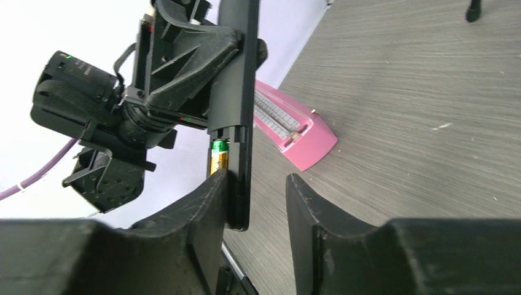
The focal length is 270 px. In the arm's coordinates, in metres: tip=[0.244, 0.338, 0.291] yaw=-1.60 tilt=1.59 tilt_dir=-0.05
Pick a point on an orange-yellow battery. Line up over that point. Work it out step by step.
Orange-yellow battery: pixel (219, 157)
Where the gripper would land: (256, 178)
Offset right in the picture ~ -0.011 m
Offset up in the picture ~ 0.011 m
Picture right, in the arm's axes = (cos(yaw), sin(yaw)) = (cos(-1.60), sin(-1.60)) = (-0.029, -1.000)
Picture up, in the arm's axes = (-sin(yaw), cos(yaw)) = (1.000, -0.029)
Move = offset right * picture right + offset up * picture up = -0.011 * (-0.029, -1.000) + 0.011 * (1.000, -0.029) = (0.011, 0.011) m
Target = tip + move = (0.244, 0.338) + (0.011, 0.011) = (0.255, 0.349) m
Length of the move = sqrt(0.011**2 + 0.011**2) = 0.016 m
Lined up before moving (within 0.02 m)? 0.016 < 0.02, so yes
